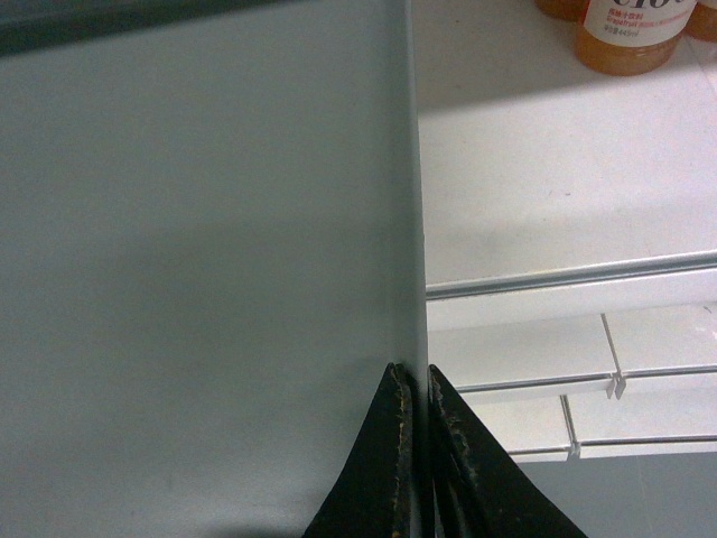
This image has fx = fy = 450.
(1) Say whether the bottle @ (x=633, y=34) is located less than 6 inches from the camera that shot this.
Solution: No.
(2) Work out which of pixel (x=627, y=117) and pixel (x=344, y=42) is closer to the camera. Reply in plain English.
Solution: Of pixel (x=627, y=117) and pixel (x=344, y=42), the one in front from the camera's view is pixel (x=344, y=42).
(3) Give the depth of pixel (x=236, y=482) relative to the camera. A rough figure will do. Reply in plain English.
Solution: Measured from the camera, pixel (x=236, y=482) is 4 inches away.
